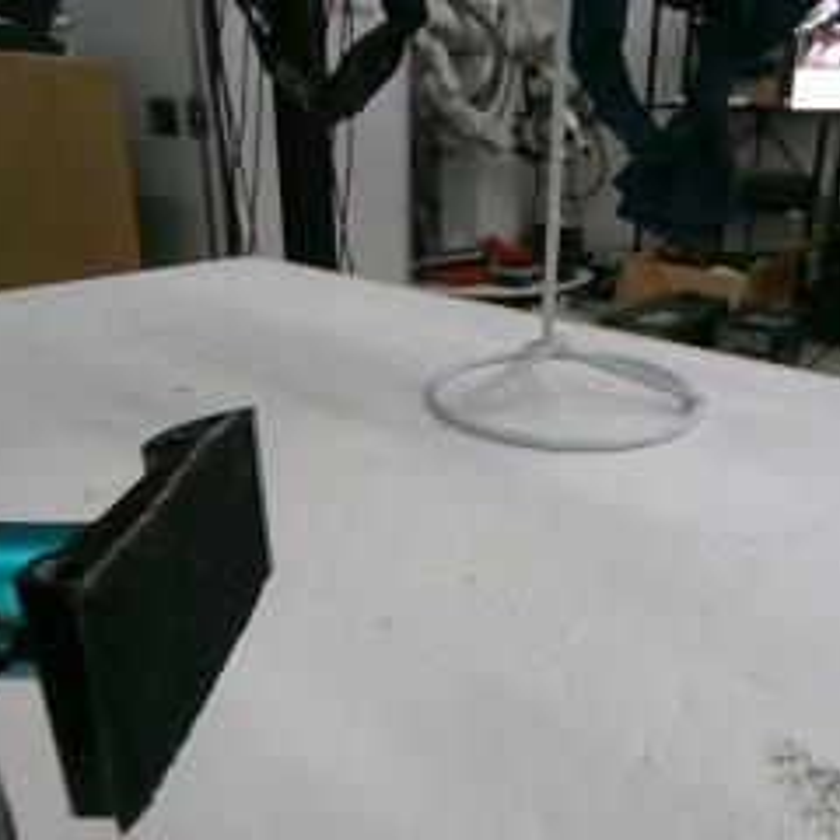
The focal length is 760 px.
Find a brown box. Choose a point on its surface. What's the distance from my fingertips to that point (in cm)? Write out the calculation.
Where the fingertips would meet: at (550, 463), depth ~ 11.2 cm
Brown box: at (740, 274), depth ~ 250.9 cm
Forward = object depth - fingertip depth = 250.9 - 11.2 = 239.7 cm
Right of the fingertips ~ 81.6 cm
Down from the fingertips ~ -48.1 cm
Total distance = sqrt(forward**2 + right**2 + down**2) = sqrt(239.7**2 + 81.6**2 + (-48.1)**2) = 257.7 cm
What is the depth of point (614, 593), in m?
0.232
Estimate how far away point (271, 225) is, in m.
1.829
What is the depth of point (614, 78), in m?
0.271
